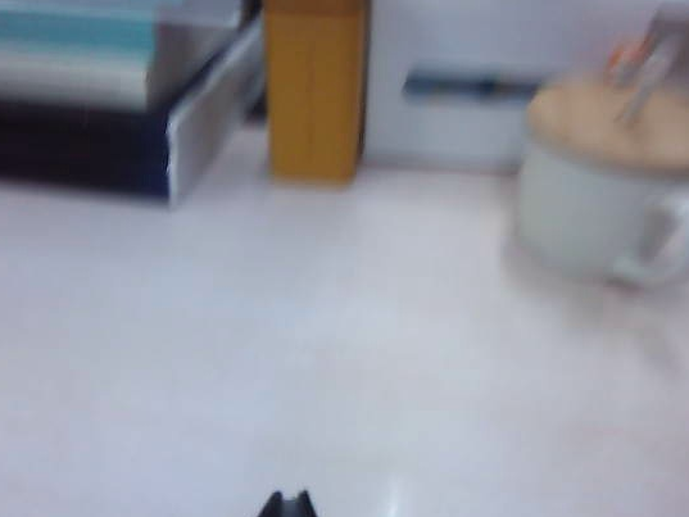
<question>Work out how far the point at column 554, row 321 is from the camera's viewpoint. Roughly is fine.</question>
<answer>30 cm</answer>
<question>Please report the distance between the lens and the point at column 386, row 479. Roughly is fine.</question>
<answer>23 cm</answer>
<question>Compared with the point at column 607, row 244, is the point at column 404, row 14 closer to the camera?</question>
<answer>nope</answer>
<question>Taking depth into account, what's the distance between the point at column 554, row 321 and the point at column 607, row 244? Roughly is fine.</question>
<answer>5 cm</answer>
<question>please estimate depth for the point at column 465, row 262
Roughly is fine.</question>
<answer>34 cm</answer>
<question>Estimate the camera's range to the point at column 439, row 305. Roughly is fine.</question>
<answer>31 cm</answer>
